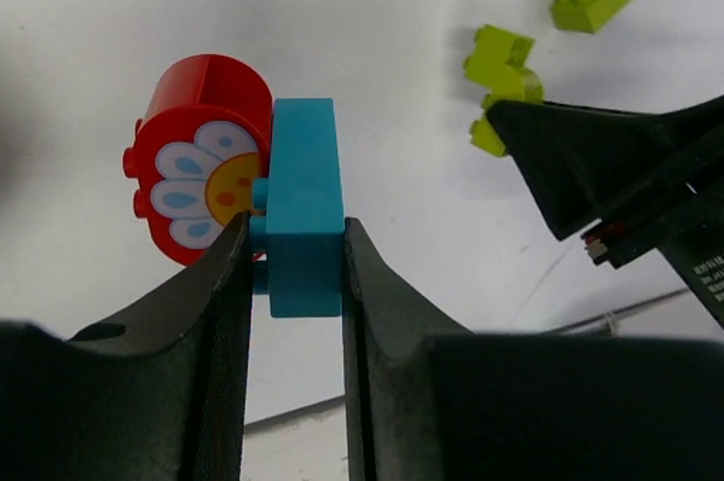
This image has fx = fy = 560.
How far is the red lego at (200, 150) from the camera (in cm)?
17.3
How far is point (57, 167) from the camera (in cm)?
26.7
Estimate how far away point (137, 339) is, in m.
0.071
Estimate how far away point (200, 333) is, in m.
0.077
